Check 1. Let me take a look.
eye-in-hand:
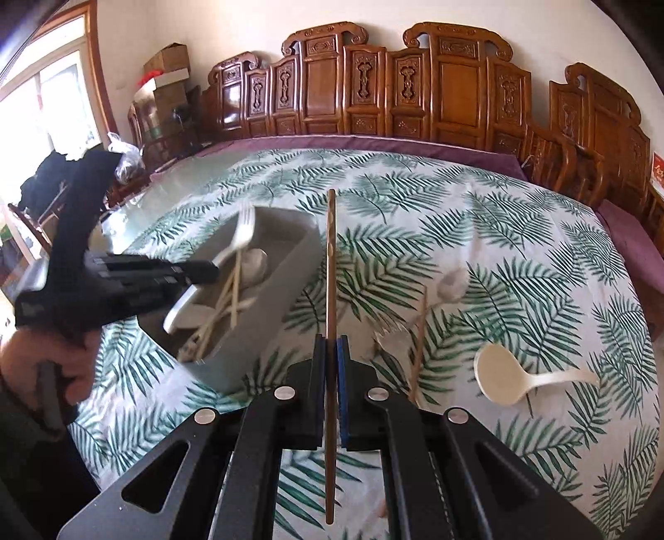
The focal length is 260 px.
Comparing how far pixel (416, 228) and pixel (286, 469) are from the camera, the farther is pixel (416, 228).
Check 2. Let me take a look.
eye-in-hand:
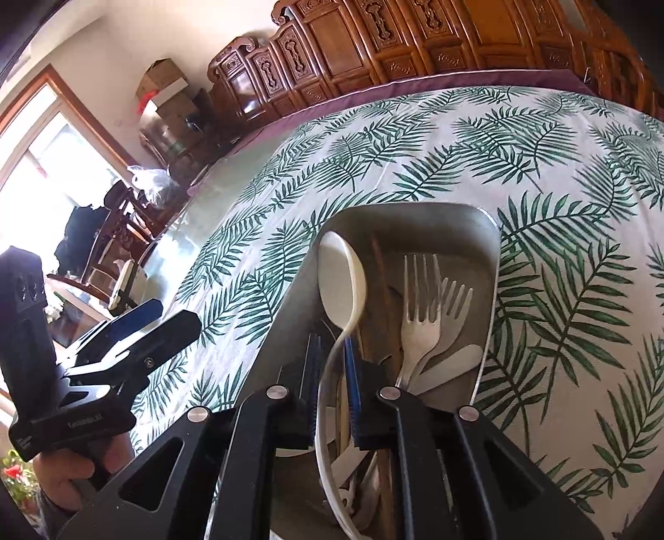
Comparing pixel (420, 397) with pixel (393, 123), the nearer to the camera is pixel (420, 397).
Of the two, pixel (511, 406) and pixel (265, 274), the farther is pixel (265, 274).
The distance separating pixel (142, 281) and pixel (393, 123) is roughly 650 mm.
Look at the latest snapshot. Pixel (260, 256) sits 303 mm from the camera.
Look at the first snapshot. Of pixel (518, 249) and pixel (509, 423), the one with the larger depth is pixel (518, 249).
